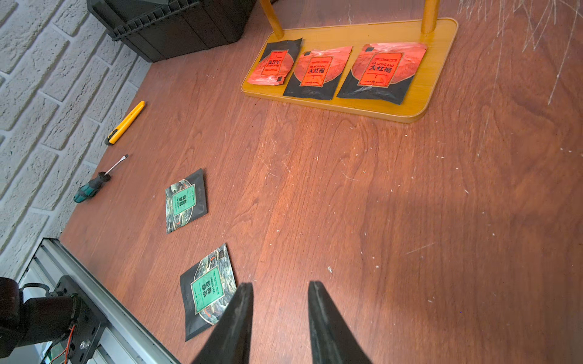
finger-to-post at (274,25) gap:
40.7 centimeters
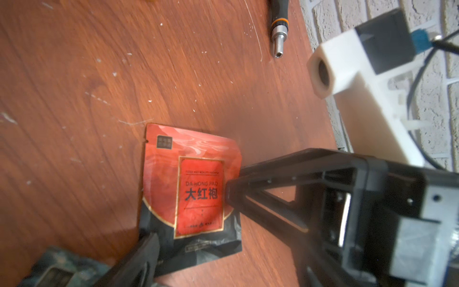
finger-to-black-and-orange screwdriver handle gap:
26.1 centimeters
